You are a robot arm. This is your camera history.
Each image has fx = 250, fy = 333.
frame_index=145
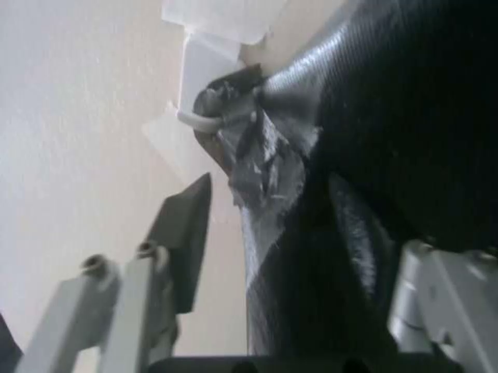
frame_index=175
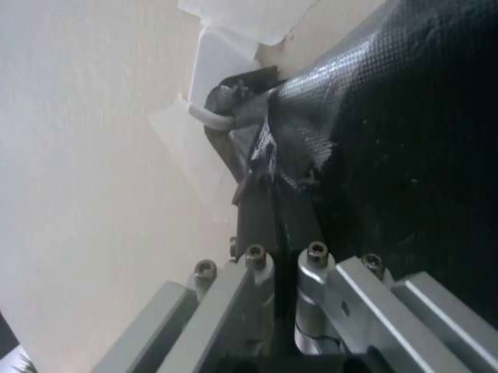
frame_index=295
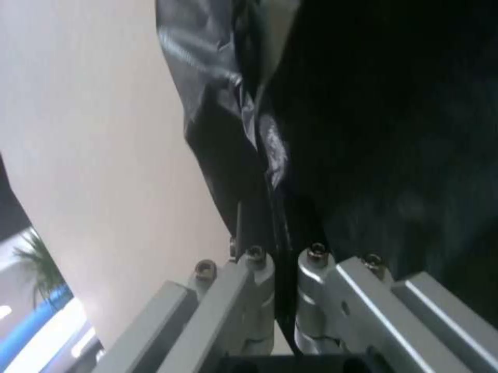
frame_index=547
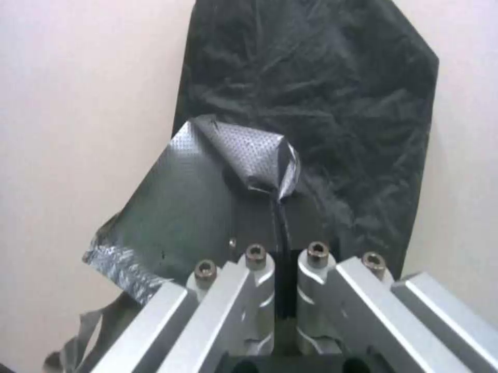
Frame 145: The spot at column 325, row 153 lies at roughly 4.6 in from the camera.
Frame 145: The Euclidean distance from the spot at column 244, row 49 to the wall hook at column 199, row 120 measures 1.8 in.
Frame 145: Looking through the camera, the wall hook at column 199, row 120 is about 5.1 in away.
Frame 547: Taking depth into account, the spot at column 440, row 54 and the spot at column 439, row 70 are 0.5 in apart.
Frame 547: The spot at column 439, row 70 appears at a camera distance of 10.7 in.
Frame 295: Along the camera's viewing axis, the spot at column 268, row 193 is 4.9 in out.
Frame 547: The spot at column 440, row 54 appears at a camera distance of 10.7 in.
